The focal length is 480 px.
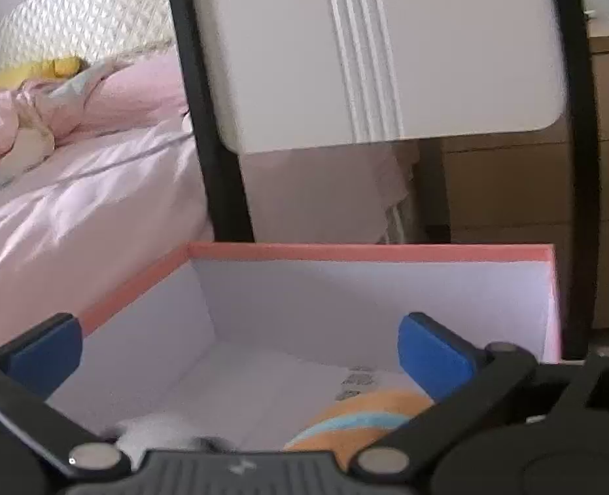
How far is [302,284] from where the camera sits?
0.386m

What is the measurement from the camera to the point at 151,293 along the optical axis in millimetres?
385

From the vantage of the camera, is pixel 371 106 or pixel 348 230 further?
pixel 348 230

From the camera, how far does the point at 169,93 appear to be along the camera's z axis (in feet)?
2.915

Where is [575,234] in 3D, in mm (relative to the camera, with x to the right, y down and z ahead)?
(200, -5, 321)

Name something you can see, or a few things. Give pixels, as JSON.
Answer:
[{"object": "orange plush", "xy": [357, 421]}]

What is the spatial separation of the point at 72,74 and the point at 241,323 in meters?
1.308

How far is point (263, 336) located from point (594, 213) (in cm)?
29.2

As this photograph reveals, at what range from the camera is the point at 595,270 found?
32.7 cm

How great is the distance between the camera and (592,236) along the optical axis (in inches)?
12.49

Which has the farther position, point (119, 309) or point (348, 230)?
point (348, 230)

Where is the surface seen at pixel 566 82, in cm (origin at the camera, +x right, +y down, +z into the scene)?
(18.4, -10.7, 28.8)

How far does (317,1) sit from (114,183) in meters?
0.258

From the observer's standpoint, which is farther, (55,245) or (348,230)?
(348,230)

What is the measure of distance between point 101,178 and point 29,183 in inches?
10.51

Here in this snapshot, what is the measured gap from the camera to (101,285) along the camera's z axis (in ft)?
1.149

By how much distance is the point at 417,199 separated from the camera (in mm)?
1042

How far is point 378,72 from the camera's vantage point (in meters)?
0.347
